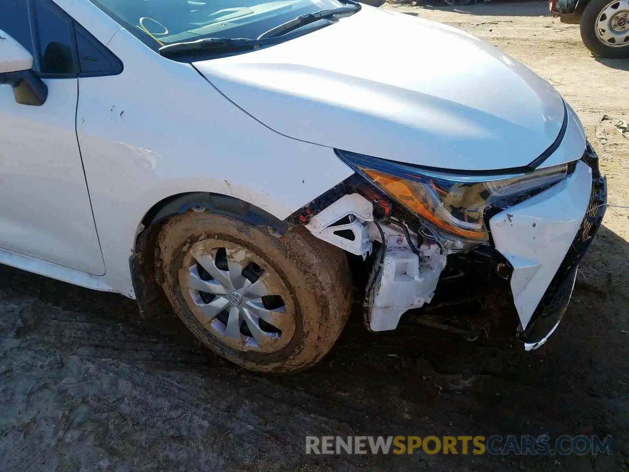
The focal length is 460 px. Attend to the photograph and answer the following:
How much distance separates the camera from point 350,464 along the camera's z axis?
6.09ft

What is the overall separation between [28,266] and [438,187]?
210cm

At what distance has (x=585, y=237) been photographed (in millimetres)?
1640

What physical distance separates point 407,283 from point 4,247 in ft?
7.02

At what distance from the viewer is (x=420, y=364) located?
7.43 ft

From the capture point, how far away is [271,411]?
81.6 inches

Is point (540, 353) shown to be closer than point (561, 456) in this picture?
No

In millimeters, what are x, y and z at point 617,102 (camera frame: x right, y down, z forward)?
(3429, -1509, 5168)

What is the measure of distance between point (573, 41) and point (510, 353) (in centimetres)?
758

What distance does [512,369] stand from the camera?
7.29 feet

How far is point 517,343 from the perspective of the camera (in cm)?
233

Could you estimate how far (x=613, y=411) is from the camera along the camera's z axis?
2.02 m

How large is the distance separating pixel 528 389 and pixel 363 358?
78cm

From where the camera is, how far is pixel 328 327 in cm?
190

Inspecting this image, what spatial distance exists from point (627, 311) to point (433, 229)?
1645 millimetres

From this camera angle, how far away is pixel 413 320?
2.36 meters

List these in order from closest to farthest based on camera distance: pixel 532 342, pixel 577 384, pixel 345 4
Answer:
pixel 532 342 → pixel 577 384 → pixel 345 4

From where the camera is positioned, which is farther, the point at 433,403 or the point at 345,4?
the point at 345,4

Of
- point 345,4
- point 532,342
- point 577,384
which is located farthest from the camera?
point 345,4

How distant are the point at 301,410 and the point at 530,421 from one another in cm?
101

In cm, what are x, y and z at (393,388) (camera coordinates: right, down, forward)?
(37, 72, 215)

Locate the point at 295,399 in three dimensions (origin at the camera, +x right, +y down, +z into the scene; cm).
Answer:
(-9, 76, 212)
